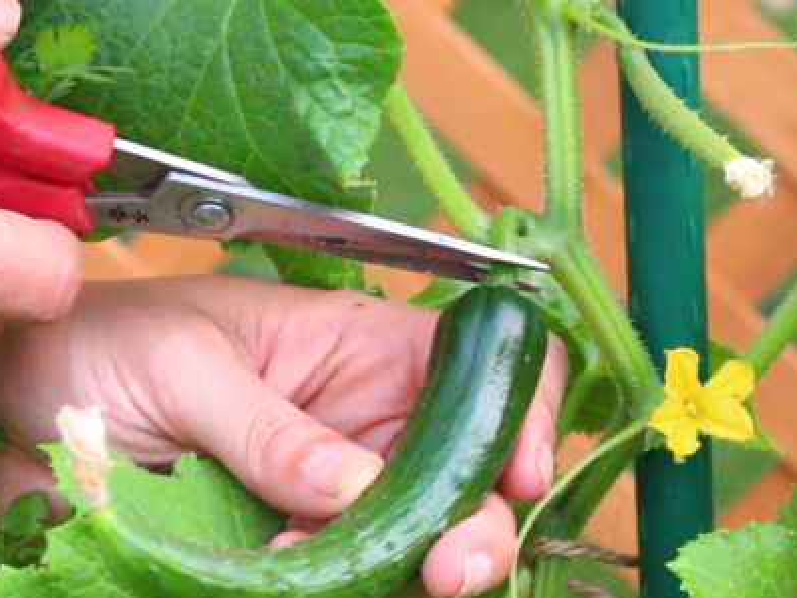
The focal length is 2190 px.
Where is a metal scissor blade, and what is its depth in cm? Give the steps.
Pixel: (296, 226)
Edge pixels: (87, 198), (546, 266)
Size in the image = √((546 - 87)² + (266 - 198)²) = 464 px
True size ≈ 12.0 cm
Depth = focal length × true size / size in the image = 2190 × 12.0 / 464 = 56.6 cm
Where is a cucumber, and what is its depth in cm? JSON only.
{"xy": [389, 508], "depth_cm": 51.3}
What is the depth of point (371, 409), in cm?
60.5
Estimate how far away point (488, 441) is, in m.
0.529
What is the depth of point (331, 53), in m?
0.531
